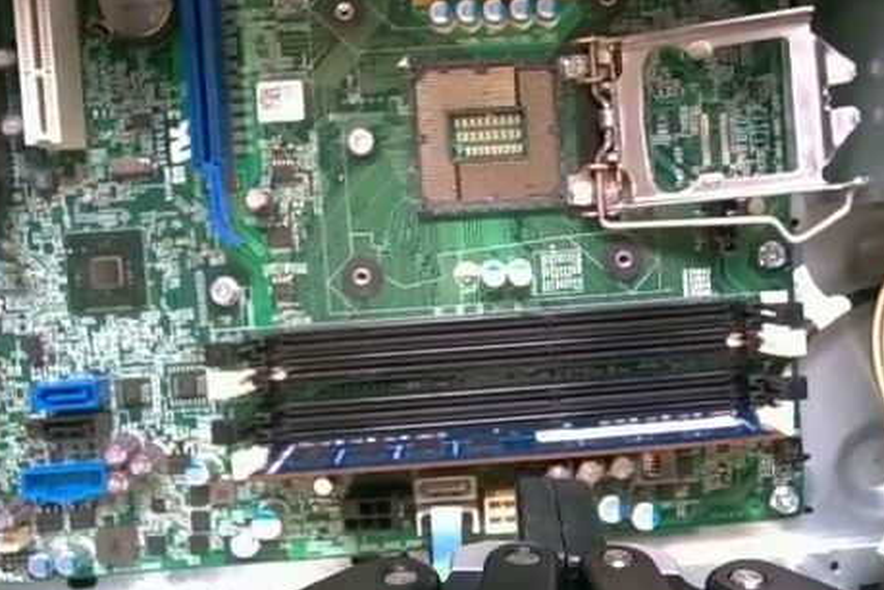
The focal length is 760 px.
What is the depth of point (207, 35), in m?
0.202
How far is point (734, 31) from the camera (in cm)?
20.2
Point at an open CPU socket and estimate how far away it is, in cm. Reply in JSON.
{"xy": [484, 141], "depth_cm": 21.5}
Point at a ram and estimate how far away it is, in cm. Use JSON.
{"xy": [519, 442], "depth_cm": 20.1}
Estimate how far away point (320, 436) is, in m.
0.211
